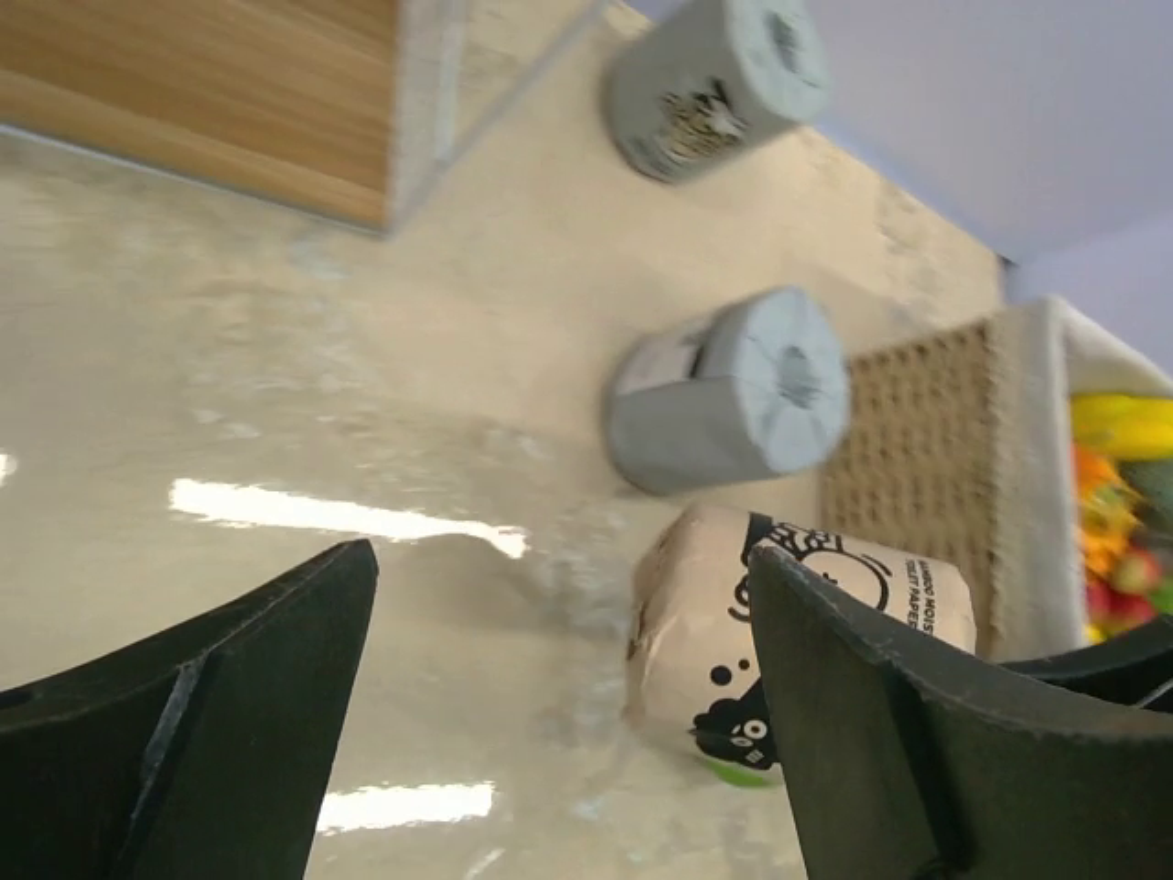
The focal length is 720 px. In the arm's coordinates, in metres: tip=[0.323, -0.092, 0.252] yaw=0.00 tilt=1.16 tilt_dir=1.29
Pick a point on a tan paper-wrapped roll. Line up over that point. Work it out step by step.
Tan paper-wrapped roll: pixel (693, 682)
Where the gripper would land: (305, 595)
Gap right in the picture: about 0.098 m
Gap up in the picture: about -0.033 m
Picture right, in the arm's axes = (cos(yaw), sin(yaw)) = (cos(0.00), sin(0.00)) = (1.000, 0.000)
Picture up, in the arm's axes = (-sin(yaw), cos(yaw)) = (0.000, 1.000)
Move = gap right * picture right + gap up * picture up = 0.098 * (1.000, 0.000) + (-0.033) * (0.000, 1.000) = (0.098, -0.033) m
New position = tip + move = (0.323, -0.092) + (0.098, -0.033) = (0.421, -0.125) m
Length of the move = sqrt(0.098^2 + (-0.033)^2) = 0.103 m
Already lined up (within 0.02 m)? 0.103 >= 0.02, so no
